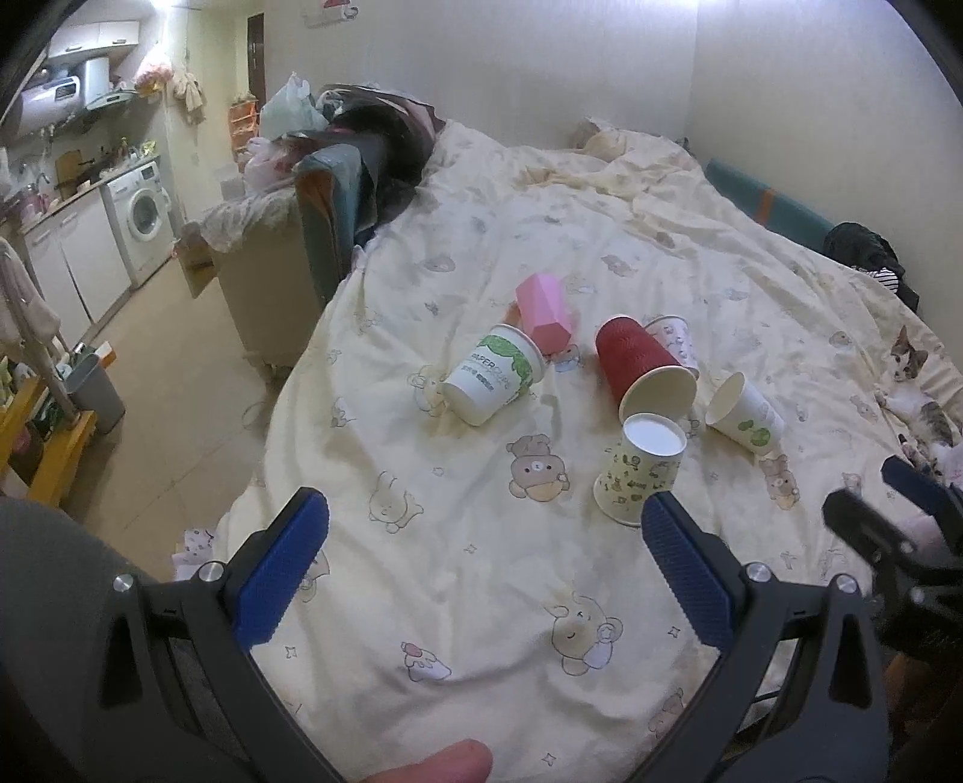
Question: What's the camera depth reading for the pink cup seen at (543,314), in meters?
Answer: Approximately 0.417 m.

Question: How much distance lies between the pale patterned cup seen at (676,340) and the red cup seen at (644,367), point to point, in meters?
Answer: Approximately 0.104 m.

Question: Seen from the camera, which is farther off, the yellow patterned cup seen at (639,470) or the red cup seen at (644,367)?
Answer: The red cup.

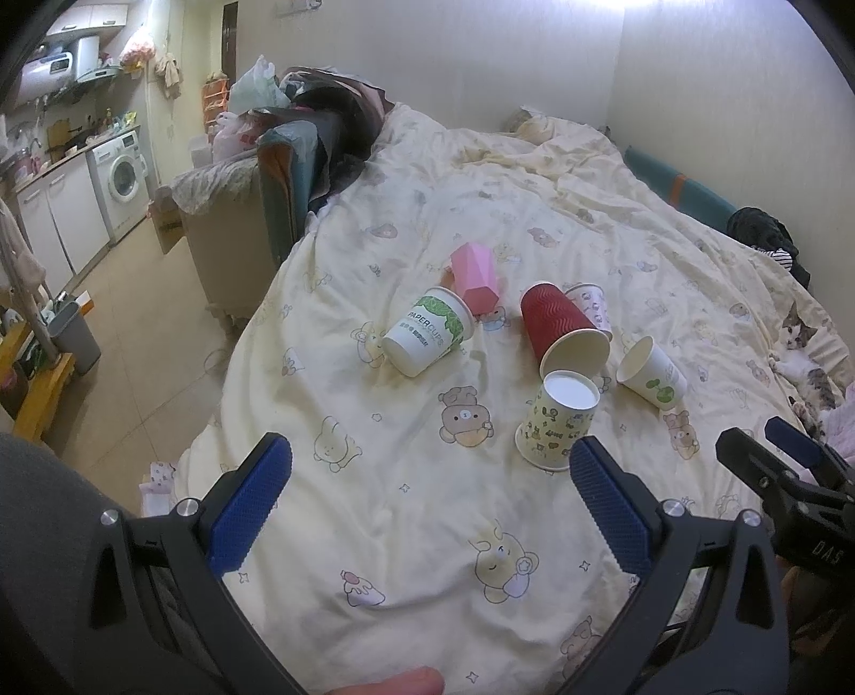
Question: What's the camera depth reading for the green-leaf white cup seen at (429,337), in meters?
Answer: Approximately 0.323 m.

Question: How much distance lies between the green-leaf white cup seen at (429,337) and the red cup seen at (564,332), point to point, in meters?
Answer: Approximately 0.138 m.

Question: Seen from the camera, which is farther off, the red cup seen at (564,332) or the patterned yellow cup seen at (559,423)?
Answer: The red cup.

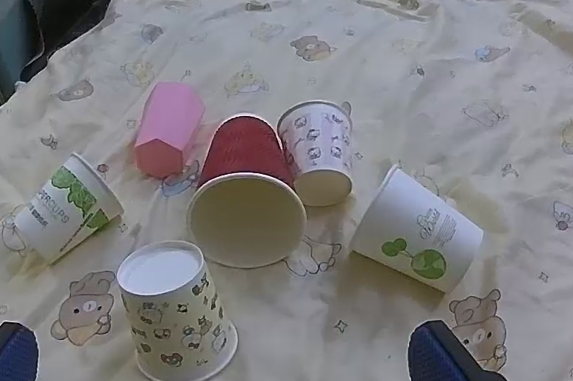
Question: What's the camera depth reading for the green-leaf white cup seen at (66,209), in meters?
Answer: Approximately 0.360 m.

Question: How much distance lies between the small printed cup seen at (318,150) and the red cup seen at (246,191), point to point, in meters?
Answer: Approximately 0.085 m.

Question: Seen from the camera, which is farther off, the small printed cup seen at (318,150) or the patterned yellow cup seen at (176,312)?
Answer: The small printed cup.

